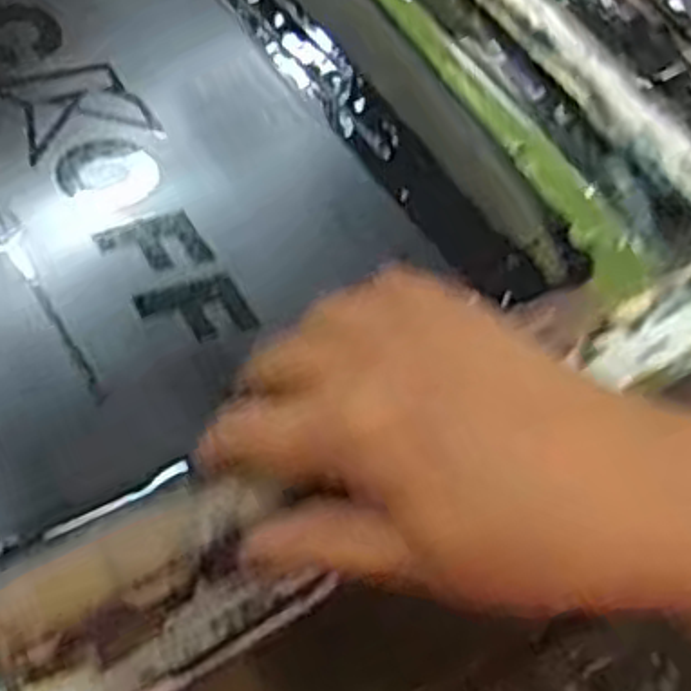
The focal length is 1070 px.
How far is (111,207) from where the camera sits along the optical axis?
0.484m

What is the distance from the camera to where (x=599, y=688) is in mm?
489

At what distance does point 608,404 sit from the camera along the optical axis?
33.4 centimetres

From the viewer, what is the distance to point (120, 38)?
0.532 metres

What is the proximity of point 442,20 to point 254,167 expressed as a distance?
136mm

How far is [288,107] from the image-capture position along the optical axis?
52.7cm

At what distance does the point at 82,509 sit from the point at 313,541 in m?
0.132

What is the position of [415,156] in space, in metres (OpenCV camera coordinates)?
(0.033, -0.093, 0.528)

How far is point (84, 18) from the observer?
1.749 feet

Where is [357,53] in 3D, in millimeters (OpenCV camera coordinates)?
(7, -151, 547)

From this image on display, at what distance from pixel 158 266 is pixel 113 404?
6.9cm

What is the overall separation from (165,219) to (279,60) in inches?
4.50

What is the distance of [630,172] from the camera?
51.0cm

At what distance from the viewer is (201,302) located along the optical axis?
1.557 feet

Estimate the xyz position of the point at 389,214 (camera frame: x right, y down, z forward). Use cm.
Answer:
(2.0, -6.2, 51.3)

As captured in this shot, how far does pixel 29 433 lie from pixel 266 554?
146 mm

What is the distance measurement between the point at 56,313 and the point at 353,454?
19.3 centimetres

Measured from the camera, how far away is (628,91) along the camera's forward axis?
1.676ft
